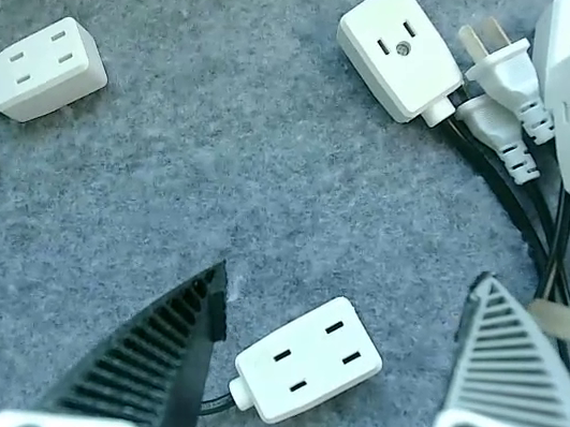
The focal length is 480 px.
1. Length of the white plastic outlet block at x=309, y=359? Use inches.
It comes to about 2.1 inches.
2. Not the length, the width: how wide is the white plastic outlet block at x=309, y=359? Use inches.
I'd estimate 1.2 inches.
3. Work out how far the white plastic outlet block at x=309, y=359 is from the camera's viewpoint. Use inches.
Its depth is about 6.8 inches.
